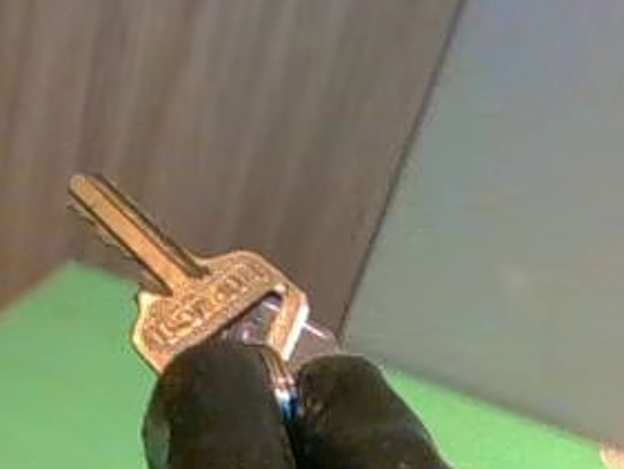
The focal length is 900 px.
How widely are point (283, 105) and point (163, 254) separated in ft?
2.384

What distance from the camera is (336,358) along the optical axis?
0.304 ft

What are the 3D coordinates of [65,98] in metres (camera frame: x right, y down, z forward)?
(-0.245, -0.134, 0.888)

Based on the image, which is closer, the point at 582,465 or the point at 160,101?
the point at 582,465

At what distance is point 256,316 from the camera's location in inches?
4.70

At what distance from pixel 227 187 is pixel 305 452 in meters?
0.805

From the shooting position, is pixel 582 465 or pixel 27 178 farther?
pixel 27 178

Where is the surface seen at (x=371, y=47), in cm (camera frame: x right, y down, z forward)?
(4.8, -15.9, 81.4)

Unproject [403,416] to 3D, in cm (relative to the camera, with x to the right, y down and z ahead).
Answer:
(0.8, 1.6, 8.0)

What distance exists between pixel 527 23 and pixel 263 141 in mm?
297

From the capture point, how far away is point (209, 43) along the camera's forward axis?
845mm

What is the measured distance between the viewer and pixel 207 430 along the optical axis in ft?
0.231

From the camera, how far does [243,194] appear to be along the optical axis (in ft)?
2.867

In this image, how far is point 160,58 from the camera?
85.9 centimetres

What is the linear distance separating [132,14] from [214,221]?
0.207m

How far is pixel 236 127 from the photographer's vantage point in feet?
2.819

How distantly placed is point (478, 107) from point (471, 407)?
0.212 m

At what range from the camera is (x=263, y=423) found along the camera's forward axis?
7.3 cm

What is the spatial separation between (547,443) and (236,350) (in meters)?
0.599

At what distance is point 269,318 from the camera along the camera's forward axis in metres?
0.119

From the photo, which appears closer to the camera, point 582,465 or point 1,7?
point 582,465
